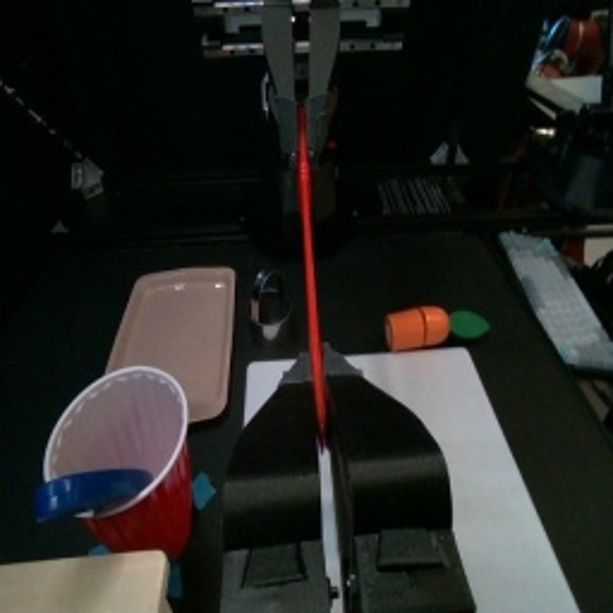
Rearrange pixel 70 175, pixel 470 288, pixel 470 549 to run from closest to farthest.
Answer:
pixel 470 549, pixel 470 288, pixel 70 175

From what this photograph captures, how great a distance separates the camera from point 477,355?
1.551 ft

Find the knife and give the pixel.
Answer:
(310, 240)

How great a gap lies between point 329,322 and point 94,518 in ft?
1.113

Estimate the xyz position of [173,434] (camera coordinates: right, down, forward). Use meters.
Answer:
(-0.113, 0.077, 0.312)

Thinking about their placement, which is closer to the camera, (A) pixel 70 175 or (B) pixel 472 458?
(B) pixel 472 458

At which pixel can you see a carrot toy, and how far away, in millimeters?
(420, 329), 467 millimeters

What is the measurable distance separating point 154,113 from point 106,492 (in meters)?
0.738

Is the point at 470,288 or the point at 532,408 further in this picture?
the point at 470,288

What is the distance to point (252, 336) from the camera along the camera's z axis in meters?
0.498

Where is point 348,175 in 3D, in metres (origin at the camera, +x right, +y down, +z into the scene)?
(0.090, -0.225, 0.807)

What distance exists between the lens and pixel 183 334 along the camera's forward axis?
19.71 inches

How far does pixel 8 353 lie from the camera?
1.640 feet

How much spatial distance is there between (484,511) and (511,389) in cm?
14.0

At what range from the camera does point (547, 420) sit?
412mm

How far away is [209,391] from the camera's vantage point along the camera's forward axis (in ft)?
1.438

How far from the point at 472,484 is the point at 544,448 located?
94mm

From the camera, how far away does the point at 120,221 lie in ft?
2.421

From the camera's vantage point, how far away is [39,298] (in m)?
0.573
